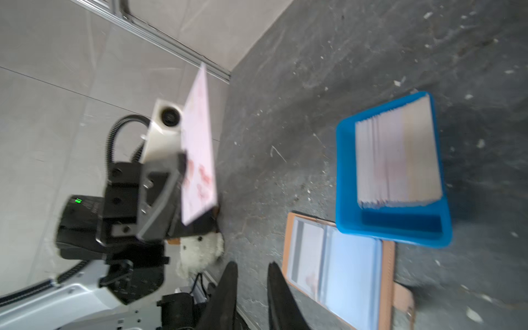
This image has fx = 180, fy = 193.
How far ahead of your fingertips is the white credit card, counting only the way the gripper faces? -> Around 2.8 cm to go.
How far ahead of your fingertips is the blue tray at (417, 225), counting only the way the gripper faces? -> Around 8.3 cm to go.
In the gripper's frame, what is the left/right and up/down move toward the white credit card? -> 3.3 cm left and 2.9 cm up, roughly.
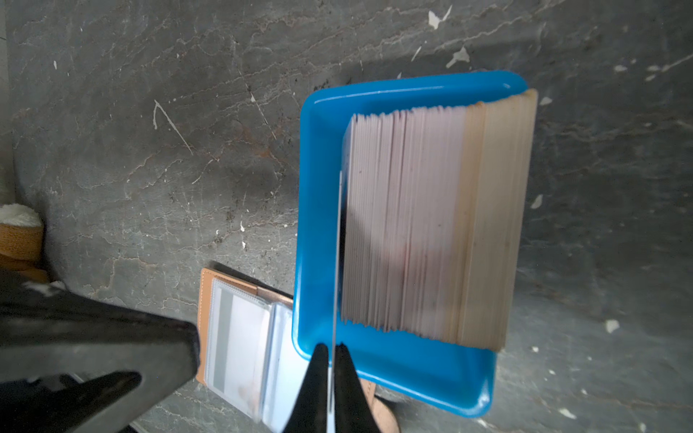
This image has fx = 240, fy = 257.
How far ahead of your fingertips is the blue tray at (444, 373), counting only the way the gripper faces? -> Around 1.1 cm to go.
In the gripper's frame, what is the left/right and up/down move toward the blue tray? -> 5.3 cm right and 2.8 cm down, roughly.
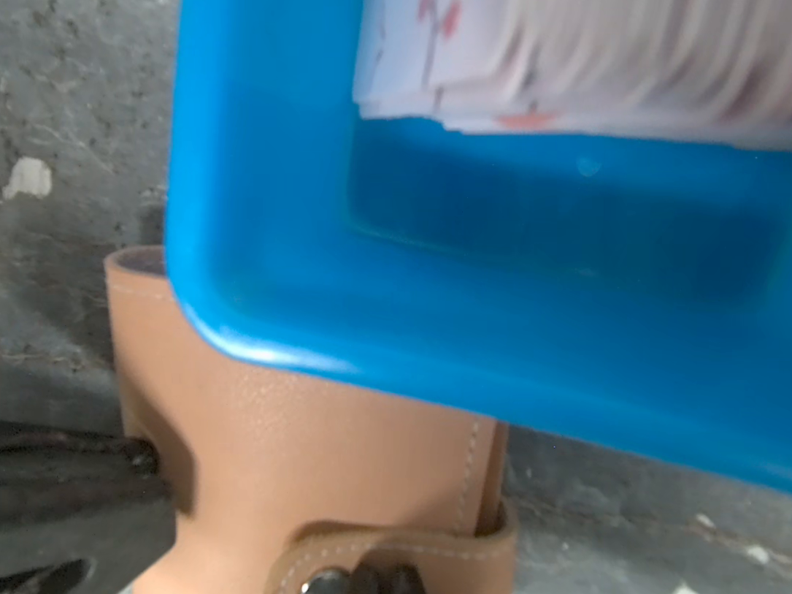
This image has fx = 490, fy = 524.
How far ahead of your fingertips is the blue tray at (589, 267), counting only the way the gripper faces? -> Around 1.6 cm to go.
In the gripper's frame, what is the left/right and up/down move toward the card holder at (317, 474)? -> 1.4 cm left and 2.4 cm up, roughly.
